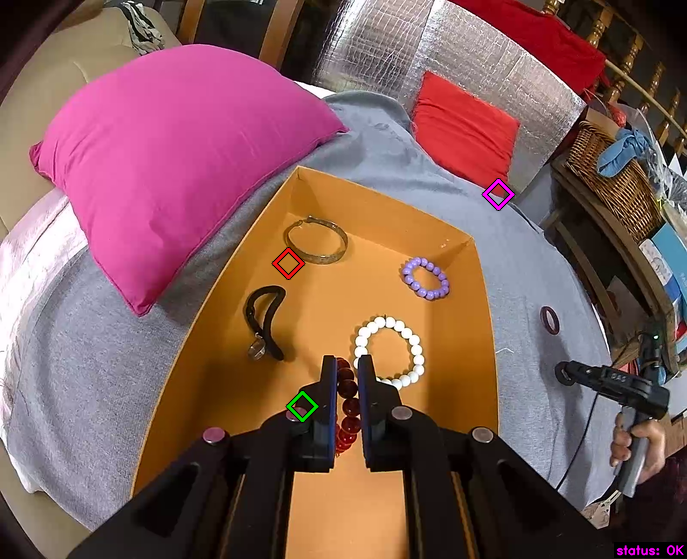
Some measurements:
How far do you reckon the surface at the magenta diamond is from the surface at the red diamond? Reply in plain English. I get 0.830 m.
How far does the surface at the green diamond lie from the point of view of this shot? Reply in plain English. Around 0.087 m.
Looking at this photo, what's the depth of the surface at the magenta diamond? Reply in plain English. 0.739 m, roughly.
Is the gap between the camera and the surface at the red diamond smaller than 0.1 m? No
